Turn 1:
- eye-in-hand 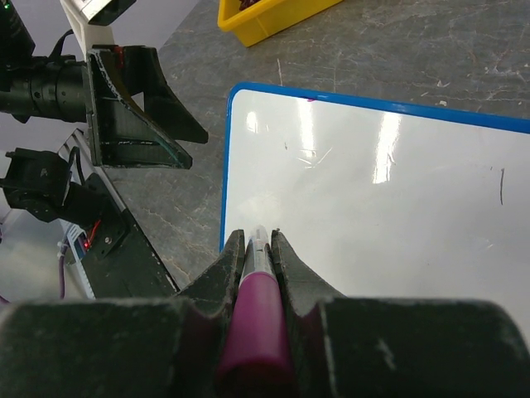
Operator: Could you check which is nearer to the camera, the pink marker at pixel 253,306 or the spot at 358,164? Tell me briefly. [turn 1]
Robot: That would be the pink marker at pixel 253,306.
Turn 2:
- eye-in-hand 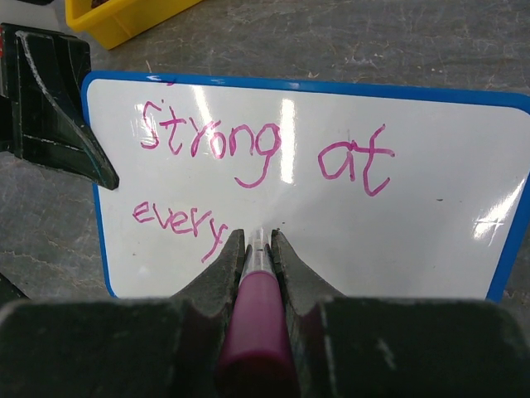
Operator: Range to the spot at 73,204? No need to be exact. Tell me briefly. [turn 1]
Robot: Roughly 50 cm from the viewpoint.
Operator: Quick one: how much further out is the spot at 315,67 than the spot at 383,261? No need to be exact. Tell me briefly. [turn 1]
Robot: Approximately 23 cm.
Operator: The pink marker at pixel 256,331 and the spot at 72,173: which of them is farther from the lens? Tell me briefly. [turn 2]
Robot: The farther one is the spot at 72,173.
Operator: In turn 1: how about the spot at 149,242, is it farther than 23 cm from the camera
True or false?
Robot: true
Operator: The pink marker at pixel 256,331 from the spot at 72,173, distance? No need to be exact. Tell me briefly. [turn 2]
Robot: roughly 26 cm
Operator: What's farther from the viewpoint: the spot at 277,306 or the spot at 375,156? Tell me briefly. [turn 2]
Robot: The spot at 375,156 is the more distant one.
